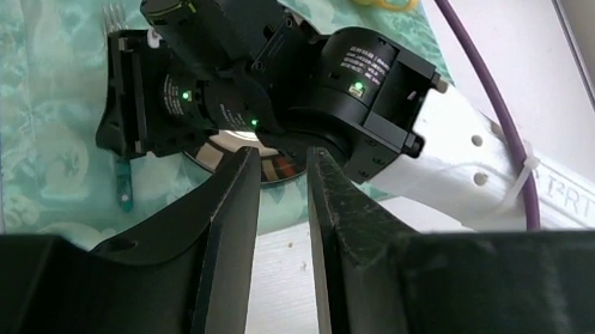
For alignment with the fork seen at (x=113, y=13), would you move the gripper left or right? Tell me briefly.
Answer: From what I can see, left.
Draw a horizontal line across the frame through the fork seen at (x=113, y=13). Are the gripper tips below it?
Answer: Yes.
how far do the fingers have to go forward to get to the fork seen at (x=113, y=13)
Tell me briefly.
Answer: About 30.8 cm along the axis.
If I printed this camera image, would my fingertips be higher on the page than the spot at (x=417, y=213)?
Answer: Yes.
